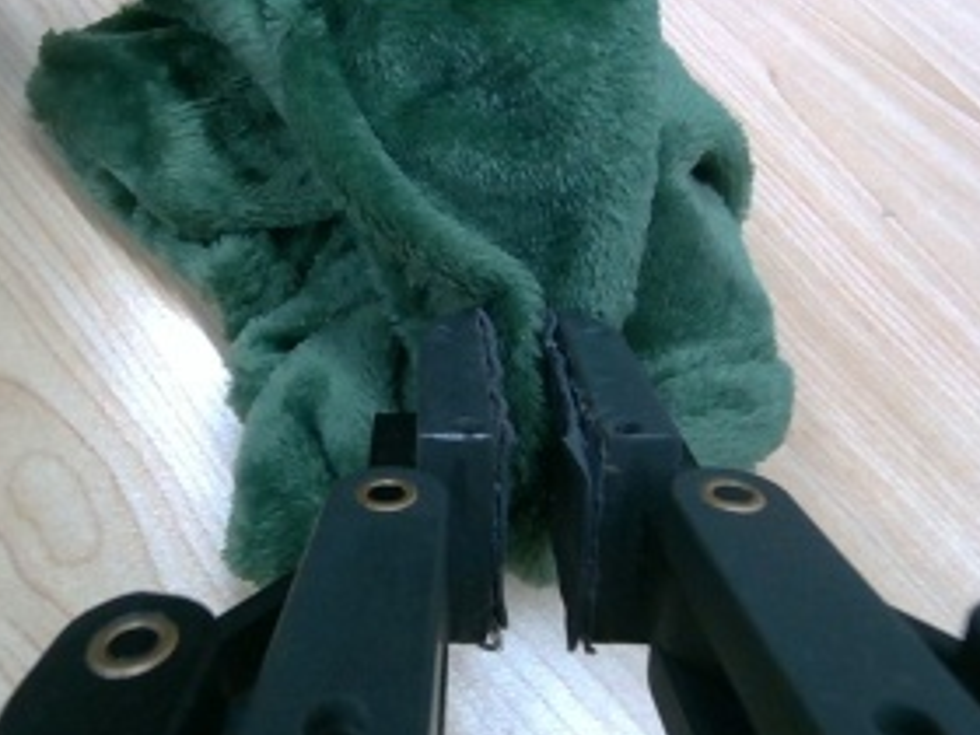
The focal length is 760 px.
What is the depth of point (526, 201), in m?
0.10
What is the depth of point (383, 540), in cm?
6.2
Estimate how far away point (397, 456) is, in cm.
7.8
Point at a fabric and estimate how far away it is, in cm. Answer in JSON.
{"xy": [393, 145], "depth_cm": 10.0}
